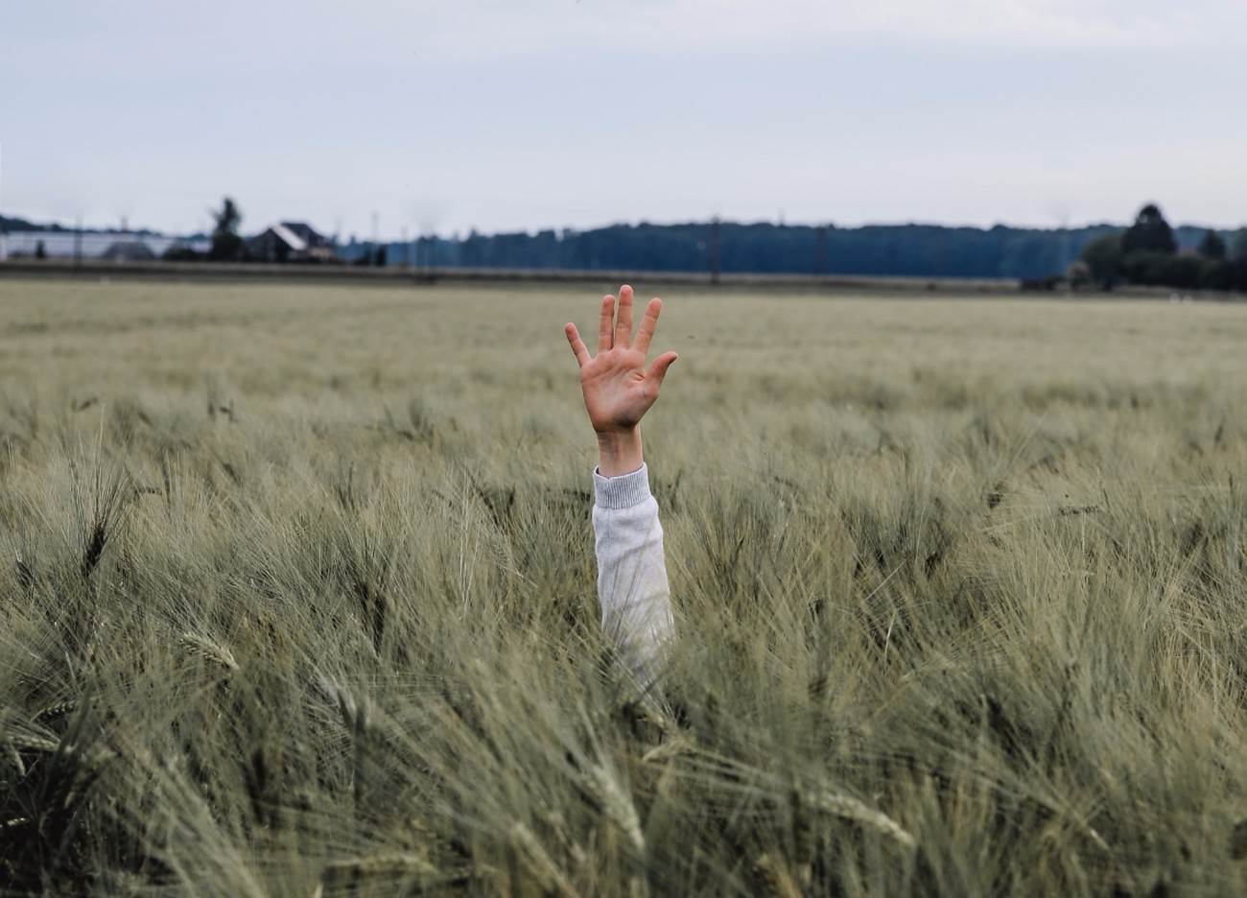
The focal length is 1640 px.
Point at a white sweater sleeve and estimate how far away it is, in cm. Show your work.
Pixel: (631, 570)
Edges: (622, 475), (647, 685)
Size in the image = sqrt((647 - 622)**2 + (685 - 475)**2) = 211 px
Actual size ~ 27.0 cm
Depth = focal length * actual size / size in the image = 1640 * 27.0 / 211 = 209.9 cm
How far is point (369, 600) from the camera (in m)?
2.021
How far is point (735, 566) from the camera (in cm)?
212.0
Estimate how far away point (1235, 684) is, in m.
1.923
